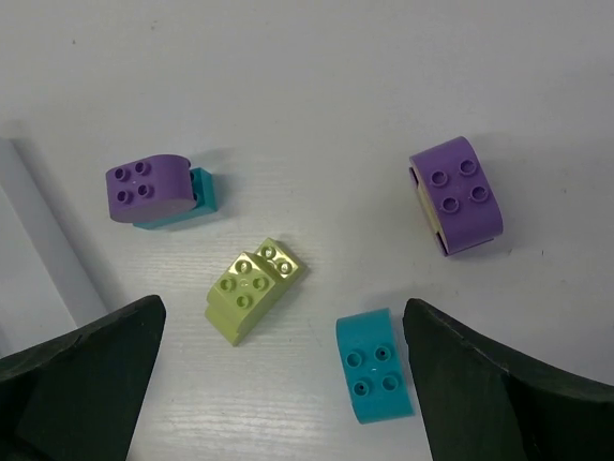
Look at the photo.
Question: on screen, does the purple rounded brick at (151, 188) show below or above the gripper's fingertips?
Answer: Above

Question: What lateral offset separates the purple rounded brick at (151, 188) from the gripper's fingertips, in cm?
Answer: left 9.1

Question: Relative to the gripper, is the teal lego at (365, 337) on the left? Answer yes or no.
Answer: No

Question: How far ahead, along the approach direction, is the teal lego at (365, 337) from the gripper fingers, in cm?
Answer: 3.5

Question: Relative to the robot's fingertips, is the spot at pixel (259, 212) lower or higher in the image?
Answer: Higher

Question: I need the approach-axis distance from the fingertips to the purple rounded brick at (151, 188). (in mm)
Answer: 129

